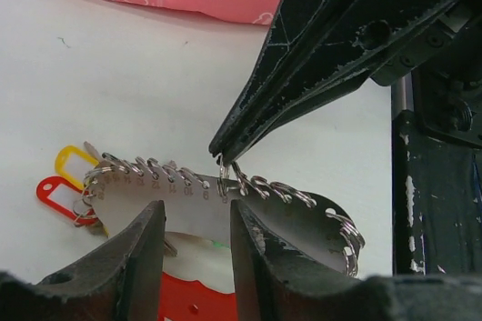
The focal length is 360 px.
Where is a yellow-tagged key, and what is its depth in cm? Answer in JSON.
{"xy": [74, 162], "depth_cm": 25.5}
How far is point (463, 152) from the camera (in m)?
0.32
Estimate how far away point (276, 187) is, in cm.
15.6
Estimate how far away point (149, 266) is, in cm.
9.9
